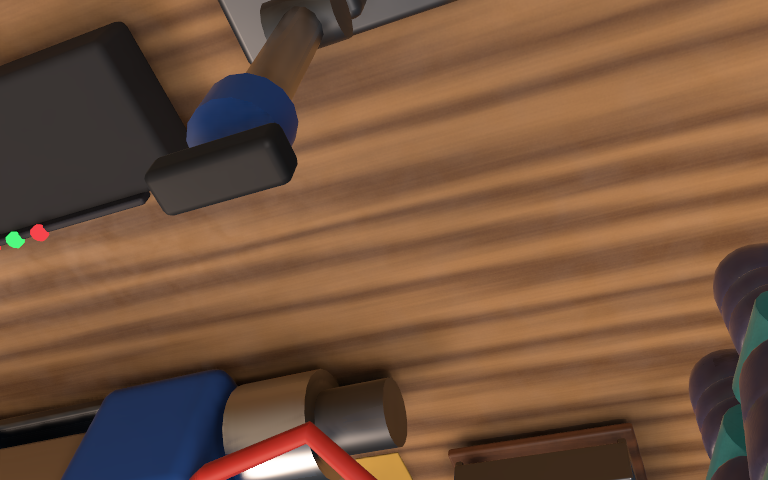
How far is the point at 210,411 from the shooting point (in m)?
0.820

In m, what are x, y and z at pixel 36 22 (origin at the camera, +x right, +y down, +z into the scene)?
(-0.308, -0.193, 0.653)

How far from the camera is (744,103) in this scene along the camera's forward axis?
0.622 meters

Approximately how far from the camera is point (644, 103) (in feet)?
2.074

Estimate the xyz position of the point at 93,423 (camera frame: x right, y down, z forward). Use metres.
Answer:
(-0.342, 0.216, 0.868)

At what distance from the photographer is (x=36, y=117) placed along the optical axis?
2.100ft

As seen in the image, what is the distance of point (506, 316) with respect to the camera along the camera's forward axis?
790 millimetres

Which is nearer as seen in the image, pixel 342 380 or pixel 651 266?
pixel 651 266

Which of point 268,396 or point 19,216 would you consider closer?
point 19,216

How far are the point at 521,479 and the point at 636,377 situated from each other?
172mm

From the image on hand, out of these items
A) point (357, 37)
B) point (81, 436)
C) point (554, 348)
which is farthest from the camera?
point (81, 436)

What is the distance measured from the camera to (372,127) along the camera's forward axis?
2.217 ft

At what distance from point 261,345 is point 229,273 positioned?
108mm

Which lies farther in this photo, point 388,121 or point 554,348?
point 554,348

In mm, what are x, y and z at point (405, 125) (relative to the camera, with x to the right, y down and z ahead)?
(20, -104, 671)

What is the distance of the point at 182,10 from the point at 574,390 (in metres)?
0.577

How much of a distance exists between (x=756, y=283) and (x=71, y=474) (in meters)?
0.842

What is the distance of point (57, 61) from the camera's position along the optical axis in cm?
60.7

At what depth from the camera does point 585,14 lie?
1.949 ft

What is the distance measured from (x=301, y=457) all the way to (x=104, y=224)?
1.057 feet

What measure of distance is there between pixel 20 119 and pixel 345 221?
0.307 m

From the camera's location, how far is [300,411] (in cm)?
78.2

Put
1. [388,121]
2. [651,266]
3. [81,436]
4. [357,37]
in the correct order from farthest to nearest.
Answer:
[81,436] → [651,266] → [388,121] → [357,37]
